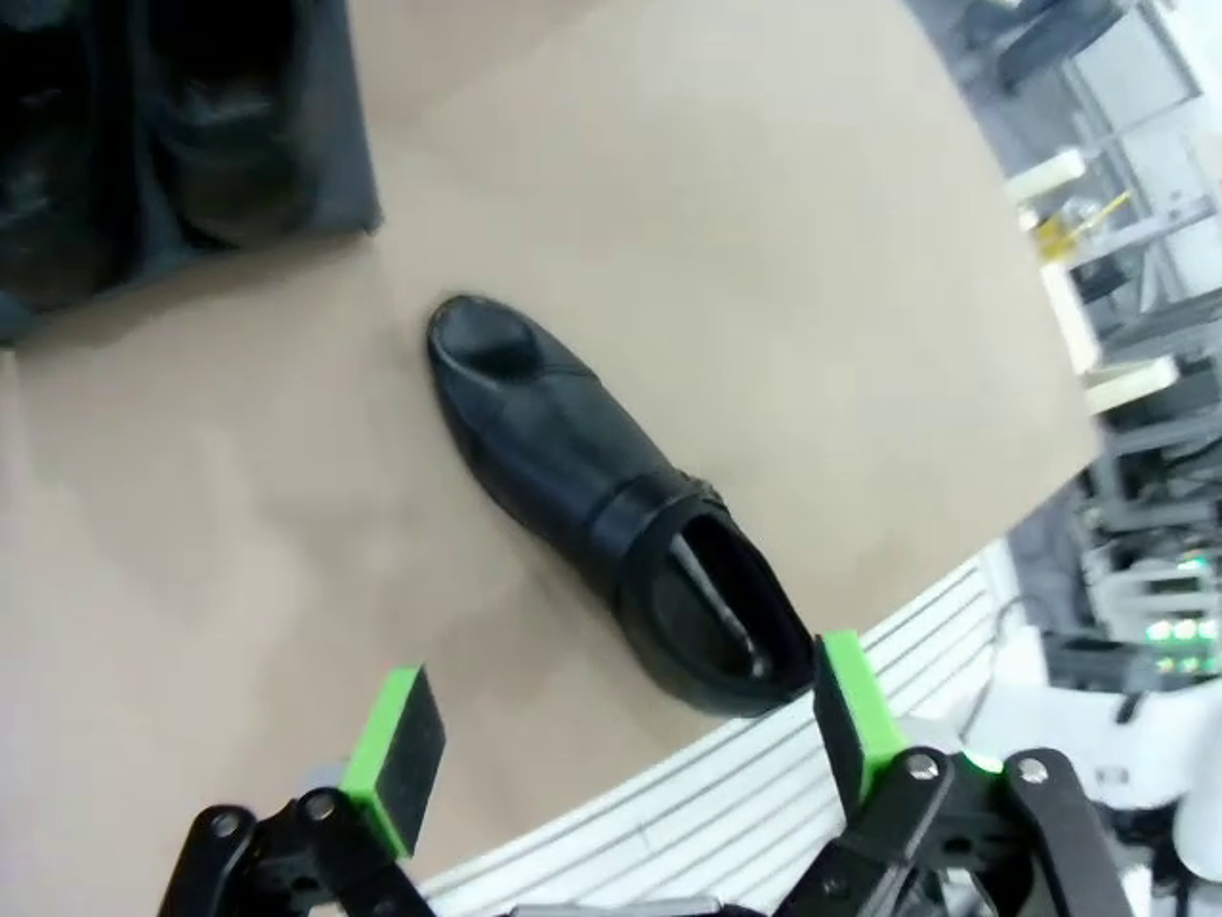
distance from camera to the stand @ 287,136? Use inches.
8.2 in.
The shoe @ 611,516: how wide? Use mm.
Probably around 70 mm.
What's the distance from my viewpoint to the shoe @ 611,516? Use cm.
I'd estimate 31.3 cm.
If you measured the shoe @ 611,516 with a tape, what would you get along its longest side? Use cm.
About 26.7 cm.
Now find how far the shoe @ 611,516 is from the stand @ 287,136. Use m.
Around 0.209 m.
